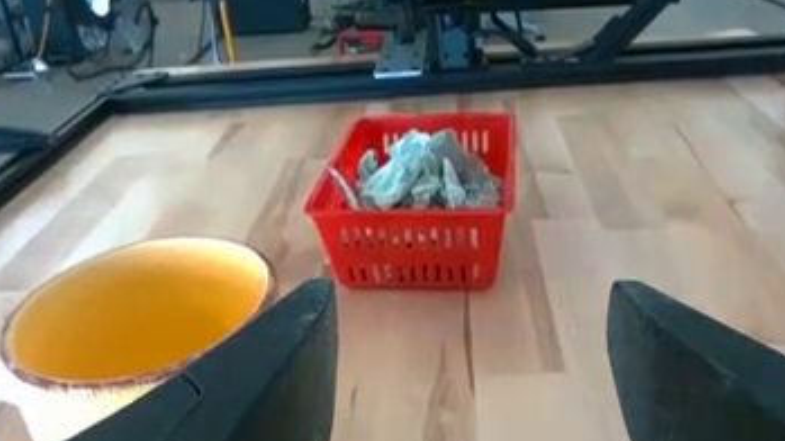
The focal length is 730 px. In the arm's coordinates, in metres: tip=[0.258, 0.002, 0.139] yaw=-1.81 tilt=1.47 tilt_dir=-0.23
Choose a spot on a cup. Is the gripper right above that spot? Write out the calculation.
Cup: pixel (140, 309)
Where the gripper would land: below the image
Error right in the image ≈ -0.111 m
Error up in the image ≈ 0.120 m
Image right, in the arm's axes = (cos(yaw), sin(yaw)) = (cos(-1.81), sin(-1.81)) = (-0.237, -0.972)
Image up, in the arm's axes = (-sin(yaw), cos(yaw)) = (0.972, -0.237)
Move = error right · image right + error up · image up = -0.111 · (-0.237, -0.972) + 0.120 · (0.972, -0.237) = (0.143, 0.079) m
Target = tip + move = (0.258, 0.002) + (0.143, 0.079) = (0.401, 0.081) m
Distance to move = √(0.143² + 0.079²) = 0.163 m
Lined up (within 0.02 m)? 0.163 ≥ 0.02, so no
